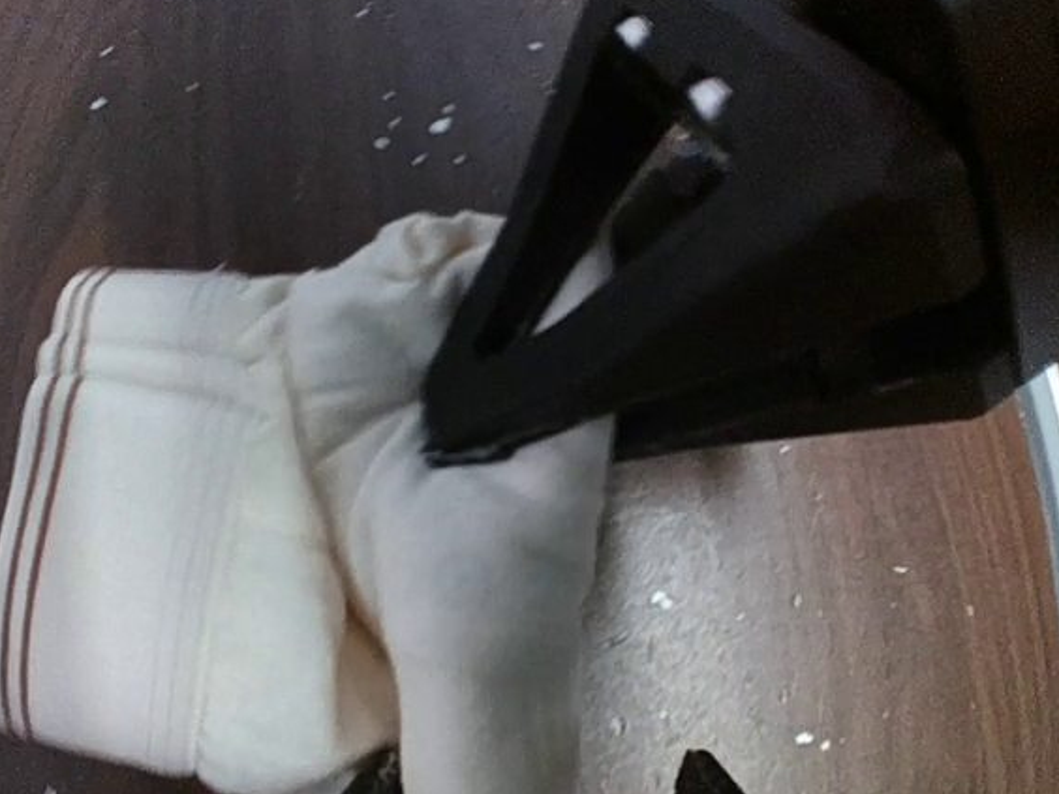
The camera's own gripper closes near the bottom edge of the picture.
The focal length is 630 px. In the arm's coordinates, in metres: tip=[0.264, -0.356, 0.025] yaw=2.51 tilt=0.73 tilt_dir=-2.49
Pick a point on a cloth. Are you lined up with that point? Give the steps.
Cloth: at (245, 597)
Spot straight below the gripper: (545, 783)
Error right in the image ≈ -0.046 m
Error up in the image ≈ 0.028 m
Image right, in the arm's axes = (cos(yaw), sin(yaw)) = (cos(2.51), sin(2.51)) = (-0.807, 0.590)
Image up, in the arm's axes = (-sin(yaw), cos(yaw)) = (-0.590, -0.807)
Move = error right × image right + error up × image up = -0.046 × (-0.807, 0.590) + 0.028 × (-0.590, -0.807) = (0.021, -0.050) m
New position = tip + move = (0.264, -0.356) + (0.021, -0.050) = (0.285, -0.406) m
Length of the move = √(0.021² + (-0.050)²) = 0.054 m
Lined up (within 0.02 m)? 0.054 ≥ 0.02, so no
